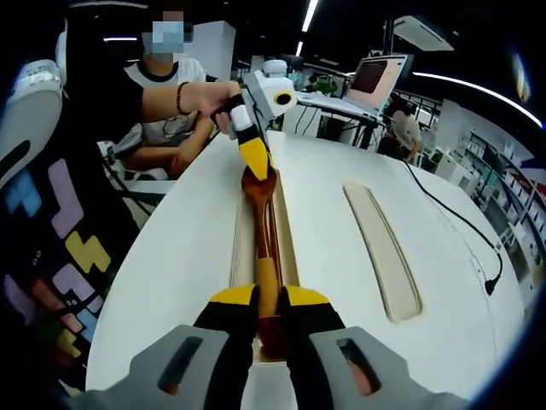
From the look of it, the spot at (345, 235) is 21.0 centimeters from the camera.
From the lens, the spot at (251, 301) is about 8.8 centimeters away.
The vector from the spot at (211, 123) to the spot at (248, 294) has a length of 65.7 centimeters.
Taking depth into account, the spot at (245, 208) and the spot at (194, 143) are 38.7 centimeters apart.
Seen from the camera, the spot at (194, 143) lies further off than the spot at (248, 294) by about 40.1 centimeters.
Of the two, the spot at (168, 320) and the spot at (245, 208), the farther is the spot at (245, 208).
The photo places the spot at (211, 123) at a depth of 60.3 centimeters.
